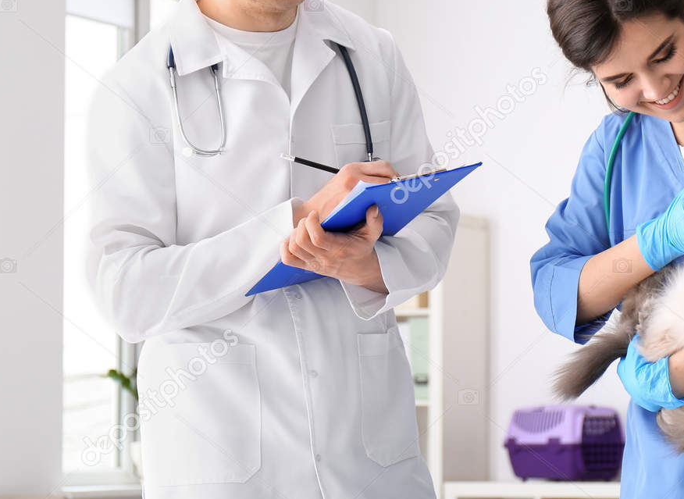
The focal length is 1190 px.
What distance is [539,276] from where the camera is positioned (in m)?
1.88

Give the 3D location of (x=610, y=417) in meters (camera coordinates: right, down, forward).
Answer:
(1.22, 0.76, 5.37)

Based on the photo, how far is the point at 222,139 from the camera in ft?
5.94

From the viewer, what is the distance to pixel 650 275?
1.79 meters

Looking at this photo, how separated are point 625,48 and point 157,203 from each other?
2.37 ft

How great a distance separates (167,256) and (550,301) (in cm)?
59

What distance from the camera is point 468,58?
20.4 feet

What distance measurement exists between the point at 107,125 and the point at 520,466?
13.4ft

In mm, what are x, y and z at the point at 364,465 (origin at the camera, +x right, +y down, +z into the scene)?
(32, 309, 1716)

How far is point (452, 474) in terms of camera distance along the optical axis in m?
5.89

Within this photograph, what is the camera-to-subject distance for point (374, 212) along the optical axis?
5.34 feet

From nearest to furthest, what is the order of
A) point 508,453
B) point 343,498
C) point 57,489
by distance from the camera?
point 343,498 → point 57,489 → point 508,453

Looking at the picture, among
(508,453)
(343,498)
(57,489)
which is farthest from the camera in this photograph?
(508,453)

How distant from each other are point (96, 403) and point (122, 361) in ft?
0.68

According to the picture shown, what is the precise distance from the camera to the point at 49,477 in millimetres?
4698

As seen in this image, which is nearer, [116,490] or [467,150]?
[116,490]

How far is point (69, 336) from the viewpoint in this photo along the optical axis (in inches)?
196

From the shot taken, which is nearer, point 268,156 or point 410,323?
point 268,156

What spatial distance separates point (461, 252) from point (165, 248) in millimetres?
4193

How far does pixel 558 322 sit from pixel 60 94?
3.38 meters

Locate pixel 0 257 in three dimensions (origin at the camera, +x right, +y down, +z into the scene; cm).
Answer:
(-127, 3, 452)

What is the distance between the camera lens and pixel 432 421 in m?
5.65

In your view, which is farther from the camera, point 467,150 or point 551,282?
point 467,150
